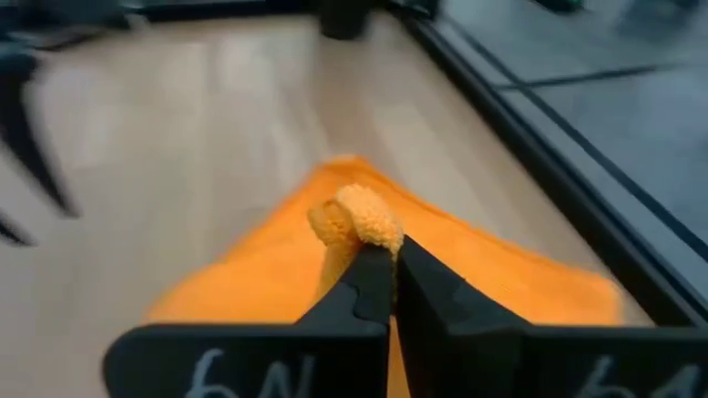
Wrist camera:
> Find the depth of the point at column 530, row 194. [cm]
around 28.1 cm
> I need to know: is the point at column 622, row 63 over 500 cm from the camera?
no
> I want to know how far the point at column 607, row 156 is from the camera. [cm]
around 145.6 cm
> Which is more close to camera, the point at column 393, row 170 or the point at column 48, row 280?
the point at column 48, row 280
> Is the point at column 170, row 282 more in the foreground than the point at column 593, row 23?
yes
